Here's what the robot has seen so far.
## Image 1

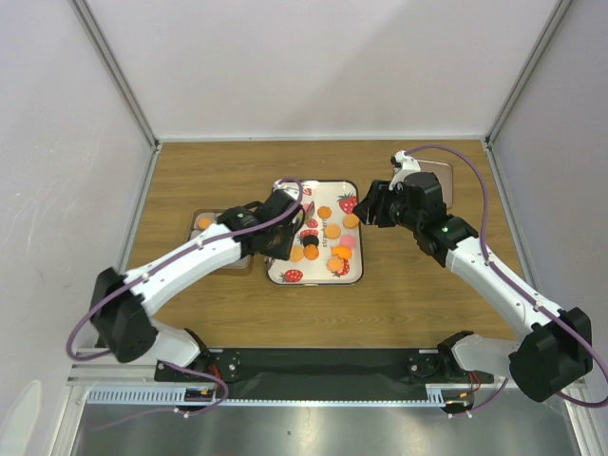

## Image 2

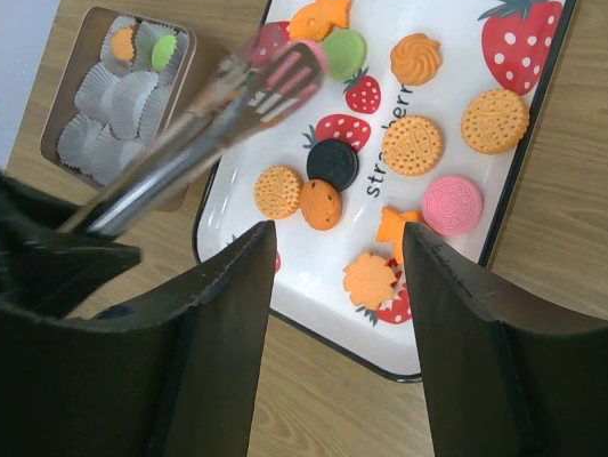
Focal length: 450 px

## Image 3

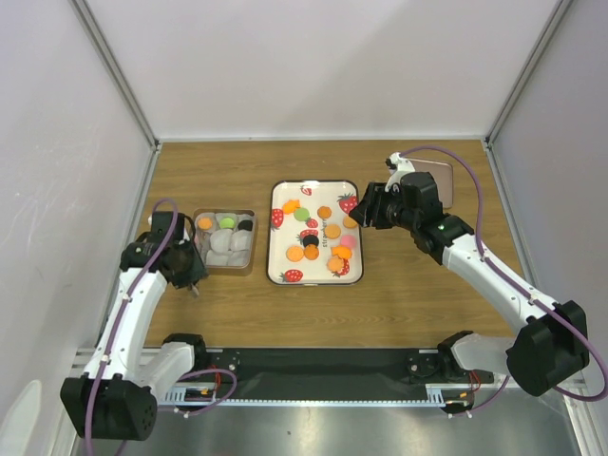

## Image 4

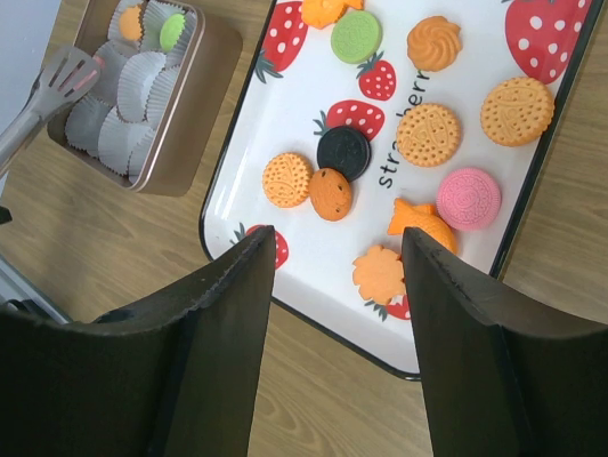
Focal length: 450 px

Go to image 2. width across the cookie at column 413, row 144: 0.048 metres.
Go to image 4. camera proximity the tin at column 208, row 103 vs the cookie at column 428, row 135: The cookie.
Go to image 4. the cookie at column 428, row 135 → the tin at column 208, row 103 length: 0.223 metres.
